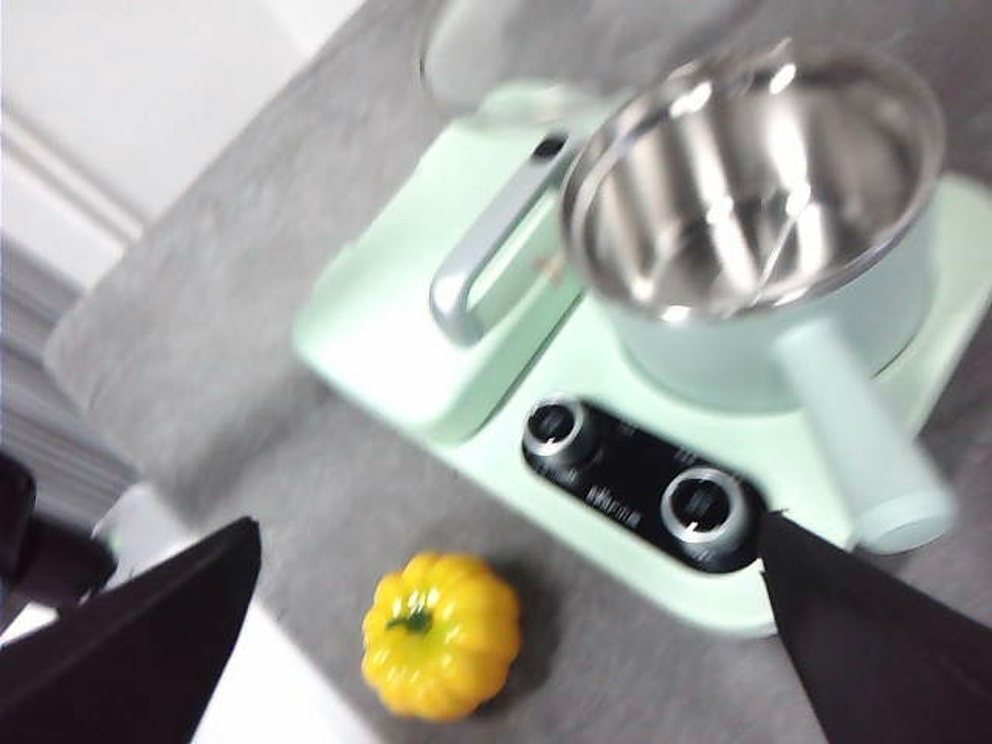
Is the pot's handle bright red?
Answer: No, it's pale mint green
What's the image-vertical offset of the pumpkin at (442, 636) from the gripper's line in the wrist camera? I need it in cm. Tell me briefly.
Answer: Just 17.4 cm down.
In the direction the gripper is pointing, how far off is the spot at (760, 186)? I need it in cm. Tell me briefly.
Answer: Estimated 22.2 cm.
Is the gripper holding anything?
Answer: No, the gripper is open and its jaws hold nothing.
vertical distance from gripper axis to the spot at (760, 186) (gripper frame)? I need it in cm. Answer in a sentence.
Answer: Moving 3.5 cm up aligns it.
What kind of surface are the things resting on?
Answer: A grey, mottled tabletop
